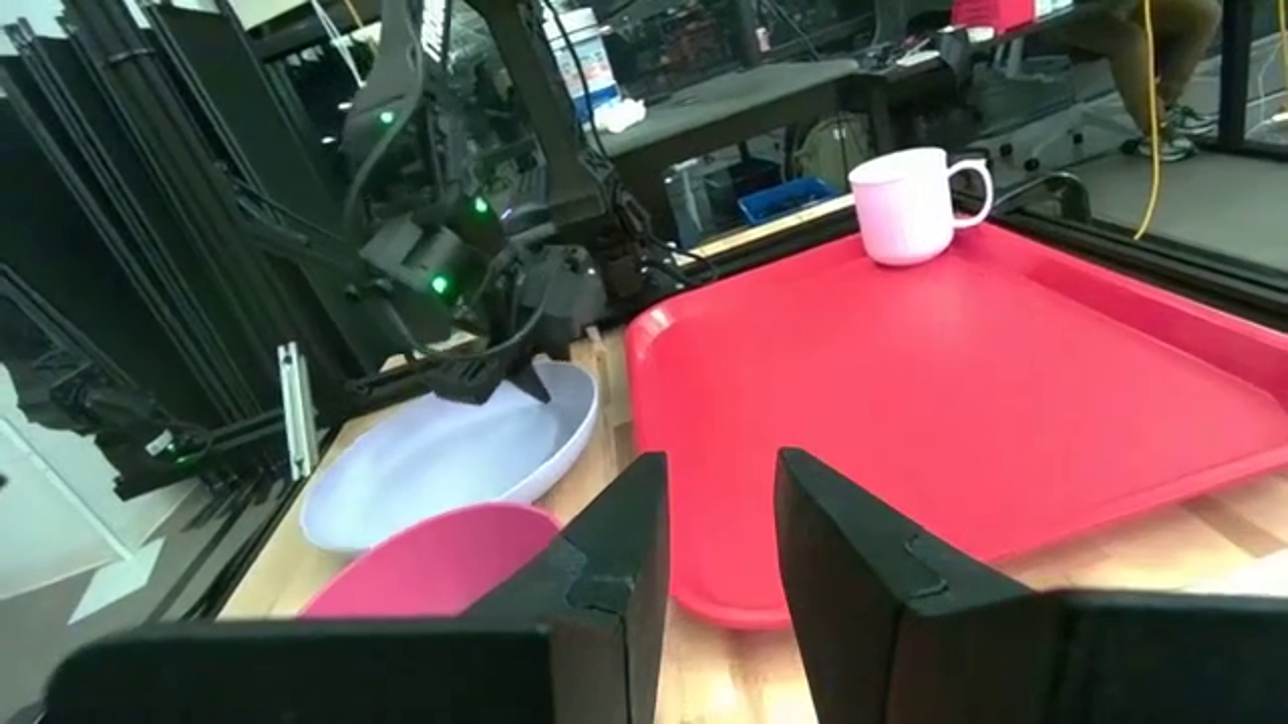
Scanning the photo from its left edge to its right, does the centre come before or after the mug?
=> before
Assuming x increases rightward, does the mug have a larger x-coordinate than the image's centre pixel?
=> yes
